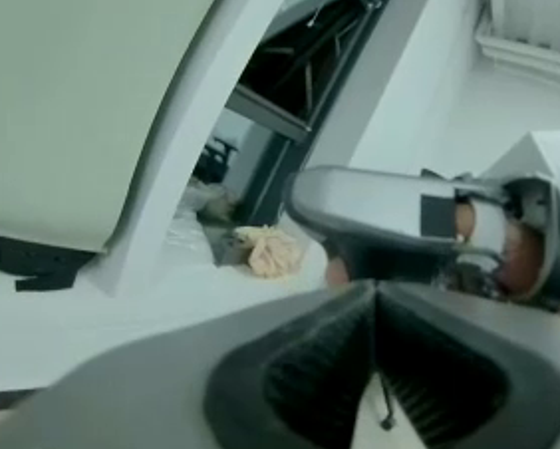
distance from camera to the spot at pixel column 388, row 16?
Estimated at 113.3 cm.
Which is farther from the spot the photo was taken from, the spot at pixel column 191, row 88 or the spot at pixel column 489, row 86?
The spot at pixel column 489, row 86, it's more distant.
Depth of the spot at pixel column 523, row 128 minus depth of the spot at pixel column 398, row 38?
I'd say 70.2 cm.
What's the range from the camera to the spot at pixel column 225, row 199?
156.7 cm, roughly.
What distance separates the spot at pixel column 116, row 90 from the camera?
Maybe 59.7 cm.
The spot at pixel column 523, row 128 and the spot at pixel column 489, row 86: distance?
Around 48.6 cm, point to point.
